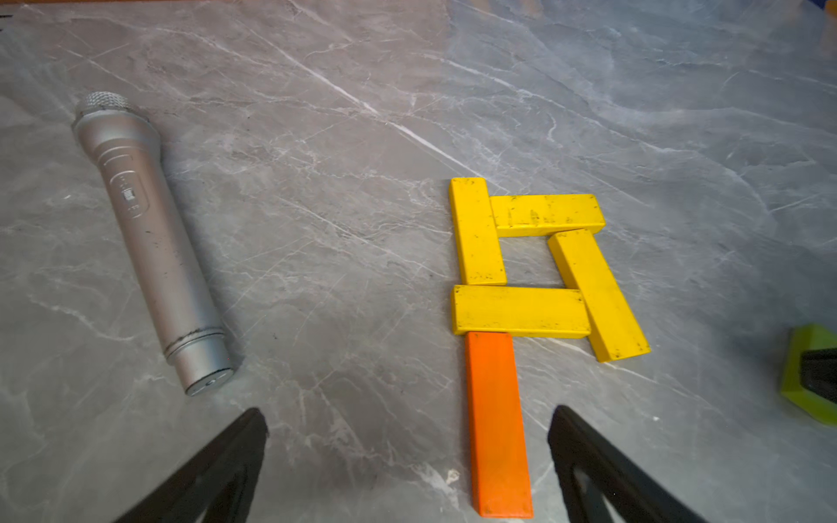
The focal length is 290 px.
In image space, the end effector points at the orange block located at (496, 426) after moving down.
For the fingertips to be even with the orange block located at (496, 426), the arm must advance 47 millimeters.
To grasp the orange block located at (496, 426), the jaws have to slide right.
